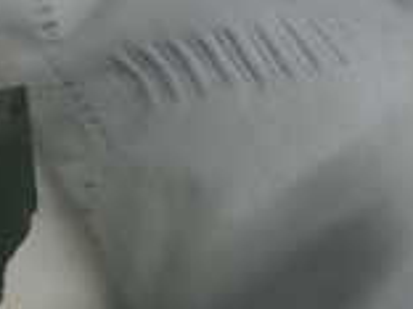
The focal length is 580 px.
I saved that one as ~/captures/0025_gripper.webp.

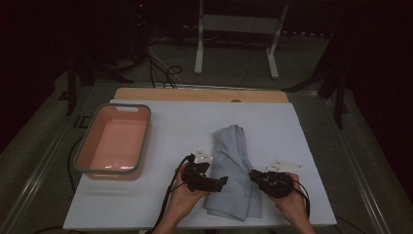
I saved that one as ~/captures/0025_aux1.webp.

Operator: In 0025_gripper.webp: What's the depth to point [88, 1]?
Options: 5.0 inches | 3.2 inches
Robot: 5.0 inches
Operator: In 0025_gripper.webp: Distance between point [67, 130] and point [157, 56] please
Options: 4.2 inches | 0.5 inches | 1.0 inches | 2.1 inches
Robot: 1.0 inches
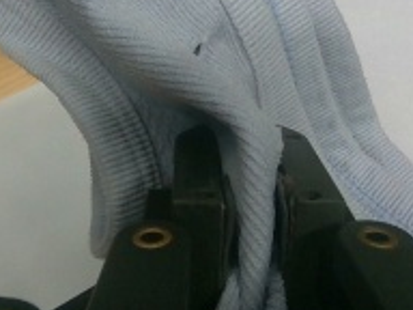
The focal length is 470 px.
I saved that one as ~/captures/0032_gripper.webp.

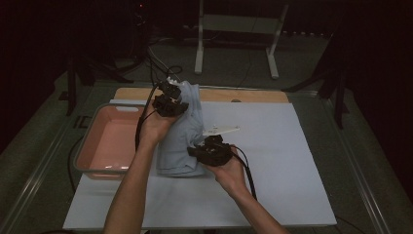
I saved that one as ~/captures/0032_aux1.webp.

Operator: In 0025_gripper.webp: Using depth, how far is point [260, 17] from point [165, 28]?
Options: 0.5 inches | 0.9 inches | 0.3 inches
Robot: 0.9 inches
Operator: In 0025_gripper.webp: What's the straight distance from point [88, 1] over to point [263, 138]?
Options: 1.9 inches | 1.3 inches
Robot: 1.9 inches
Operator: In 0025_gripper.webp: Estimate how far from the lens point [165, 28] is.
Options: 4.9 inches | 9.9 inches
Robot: 4.9 inches
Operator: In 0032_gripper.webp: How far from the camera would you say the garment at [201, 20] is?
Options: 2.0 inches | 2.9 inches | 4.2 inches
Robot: 4.2 inches
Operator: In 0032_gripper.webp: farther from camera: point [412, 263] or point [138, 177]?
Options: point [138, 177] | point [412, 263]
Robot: point [138, 177]
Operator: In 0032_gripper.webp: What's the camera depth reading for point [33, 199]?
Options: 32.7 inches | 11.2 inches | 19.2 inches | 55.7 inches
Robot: 11.2 inches
